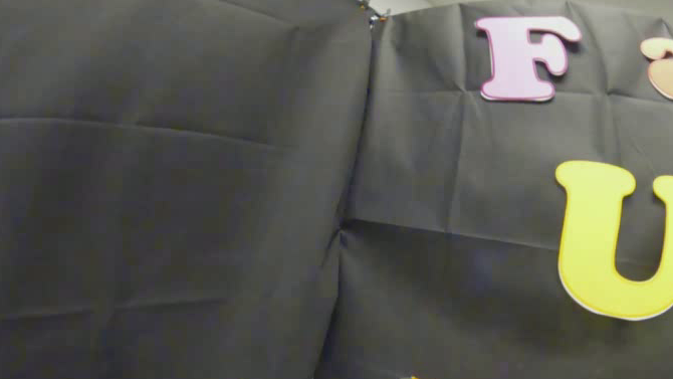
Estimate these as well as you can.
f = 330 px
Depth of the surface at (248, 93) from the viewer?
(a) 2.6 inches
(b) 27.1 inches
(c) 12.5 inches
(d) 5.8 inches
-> (b)
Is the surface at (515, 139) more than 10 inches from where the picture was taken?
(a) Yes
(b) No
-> (a)
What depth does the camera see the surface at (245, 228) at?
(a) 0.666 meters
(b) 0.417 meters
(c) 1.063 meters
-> (a)
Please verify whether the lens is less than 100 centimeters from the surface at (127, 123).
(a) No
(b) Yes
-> (b)
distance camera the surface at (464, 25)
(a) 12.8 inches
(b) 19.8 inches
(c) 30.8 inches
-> (c)
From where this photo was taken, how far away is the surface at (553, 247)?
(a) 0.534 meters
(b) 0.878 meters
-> (a)
